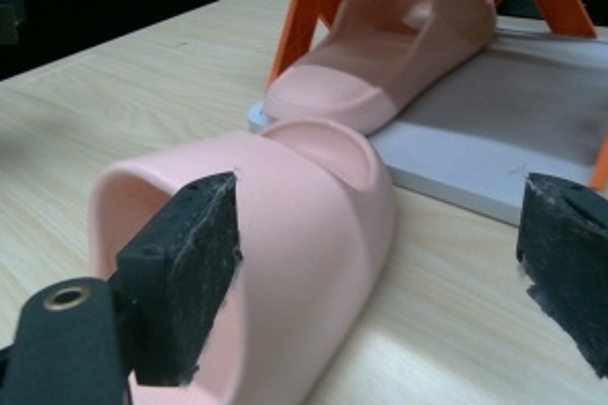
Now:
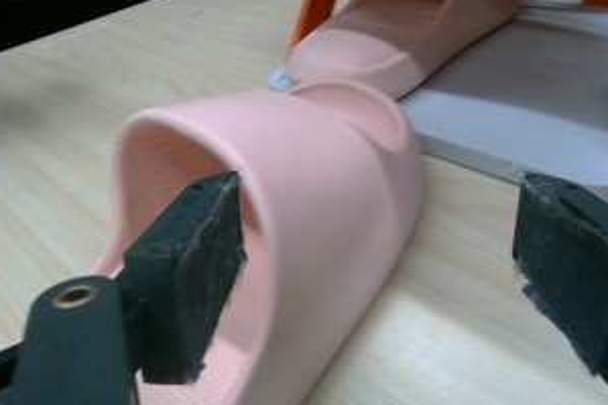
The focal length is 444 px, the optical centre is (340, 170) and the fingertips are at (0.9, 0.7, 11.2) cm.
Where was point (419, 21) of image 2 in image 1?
[393, 55]
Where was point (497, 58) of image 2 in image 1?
[469, 88]
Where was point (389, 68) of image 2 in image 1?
[362, 103]
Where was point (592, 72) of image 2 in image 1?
[558, 101]
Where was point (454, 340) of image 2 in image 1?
[424, 376]
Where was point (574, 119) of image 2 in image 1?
[540, 149]
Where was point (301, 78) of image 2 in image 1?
[278, 115]
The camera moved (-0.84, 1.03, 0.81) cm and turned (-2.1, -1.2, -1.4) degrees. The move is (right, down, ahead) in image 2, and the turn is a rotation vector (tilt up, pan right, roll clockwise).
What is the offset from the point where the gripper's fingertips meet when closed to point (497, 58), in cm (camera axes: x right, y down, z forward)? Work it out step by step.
Match in image 1: (469, 88)
Lens distortion: small
Without the rotation = (469, 88) rotated by (2.1, 1.2, 1.4) degrees = (482, 74)
Parallax in y = 74 - 58 = 16 px
Pixels from centre = 74 - 170 = -96 px
Depth = (focal length × move down - pixels from centre × move ahead) / parallax = (444 × 1.03 - (-96) × 0.81) / 16 = (457.32 - (-77.76)) / 16 = 535.08 / 16 = 33.4 cm
Right of the camera = (x - centre x) × depth / focal length = (497 - 340) × 33.4 / 444 = 11.8 cm
Down from the camera = (y - centre y) × depth / focal length = (58 - 170) × 33.4 / 444 = -8.4 cm
Offset = (right, down, depth) - fingertips = (11.8, -8.4, 33.4) - (0.9, 0.7, 11.2) = (10.9, -9.1, 22.2) cm
Would closing now pinch that exact spot? no
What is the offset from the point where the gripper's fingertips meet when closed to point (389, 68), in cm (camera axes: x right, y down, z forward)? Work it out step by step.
Match in image 1: (362, 103)
Lens distortion: small
Without the rotation = (362, 103) rotated by (2.1, 1.2, 1.4) degrees = (373, 87)
Parallax in y = 87 - 68 = 19 px
Pixels from centre = 87 - 170 = -83 px
Depth = (focal length × move down - pixels from centre × move ahead) / parallax = (444 × 1.03 - (-83) × 0.81) / 19 = (457.32 - (-67.23)) / 19 = 524.55 / 19 = 27.6 cm
Right of the camera = (x - centre x) × depth / focal length = (389 - 340) × 27.6 / 444 = 3.0 cm
Down from the camera = (y - centre y) × depth / focal length = (68 - 170) × 27.6 / 444 = -6.3 cm
Offset = (right, down, depth) - fingertips = (3.0, -6.3, 27.6) - (0.9, 0.7, 11.2) = (2.1, -7.0, 16.4) cm
Would closing now pinch that exact spot? no
